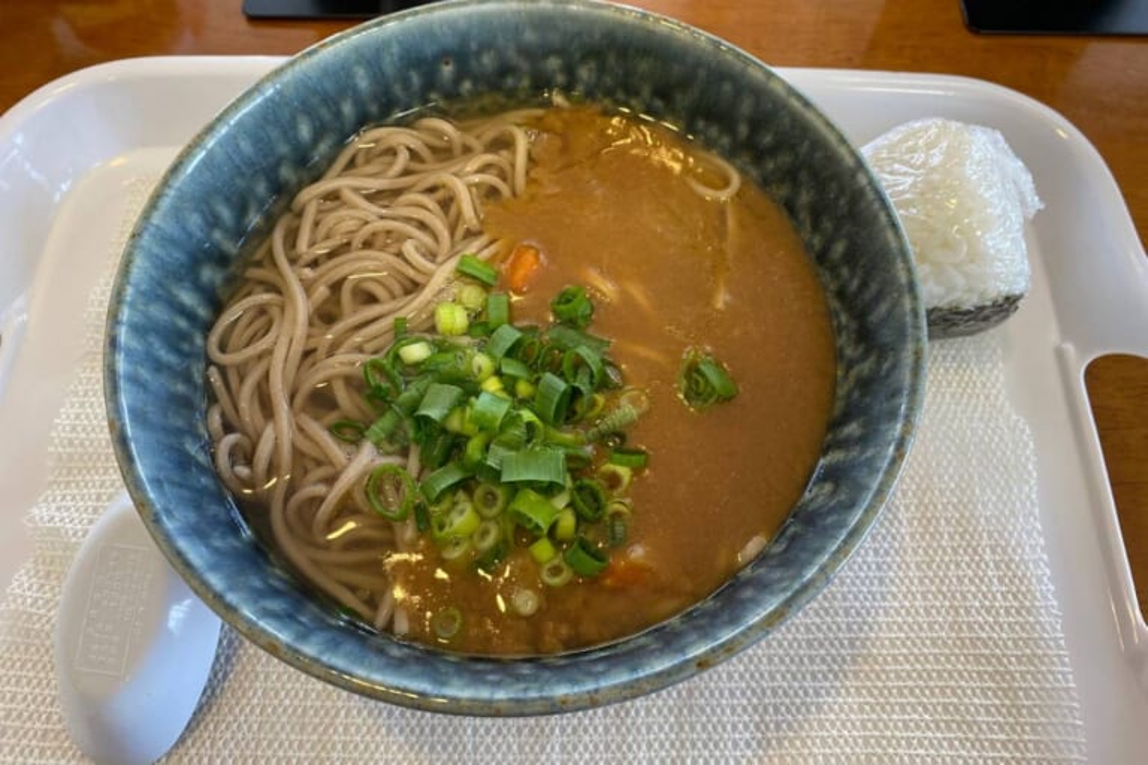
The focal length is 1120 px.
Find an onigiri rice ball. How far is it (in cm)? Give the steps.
Location: (960, 218)
Opposite edges: (930, 118), (991, 324)
Size in the image = sqrt((991 - 930)^2 + (324 - 118)^2) = 215 px
Real size: about 6.8 cm
Distance from the camera = focal length * real size / size in the image = 1120 * 6.8 / 215 = 35.4 cm
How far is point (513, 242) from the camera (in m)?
0.342
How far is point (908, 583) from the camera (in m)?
0.323
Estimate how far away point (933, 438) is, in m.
0.348
